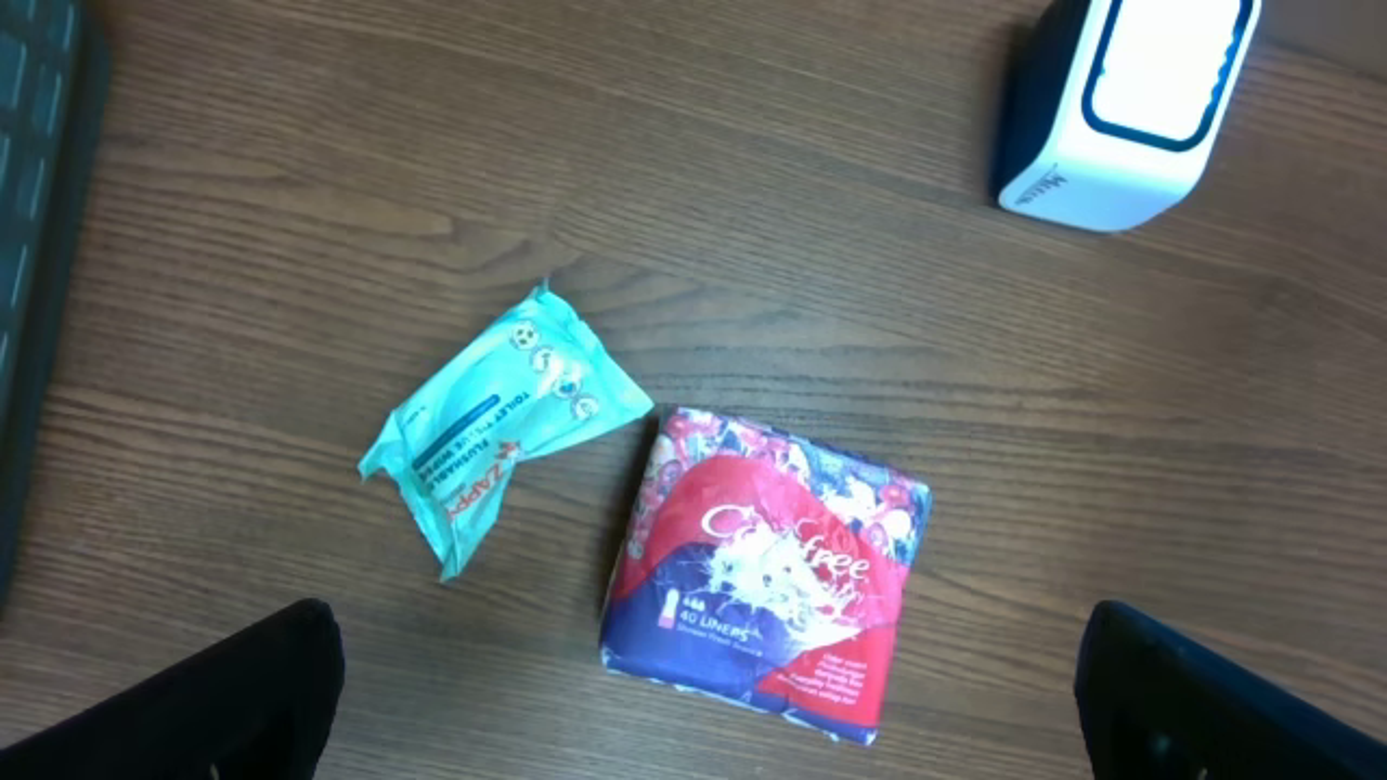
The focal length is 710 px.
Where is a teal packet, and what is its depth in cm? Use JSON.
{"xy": [532, 391], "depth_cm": 32.9}
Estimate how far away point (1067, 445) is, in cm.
40.3
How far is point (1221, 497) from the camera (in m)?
0.418
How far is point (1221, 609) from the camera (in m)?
0.411
